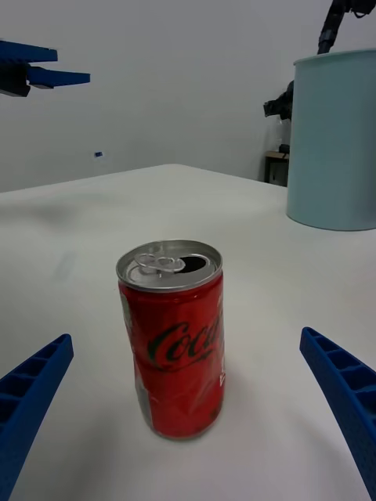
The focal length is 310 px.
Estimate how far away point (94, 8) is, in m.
1.17
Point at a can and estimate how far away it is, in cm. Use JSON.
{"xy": [174, 337], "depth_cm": 13.9}
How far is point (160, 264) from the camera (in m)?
0.15
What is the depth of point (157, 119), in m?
1.46
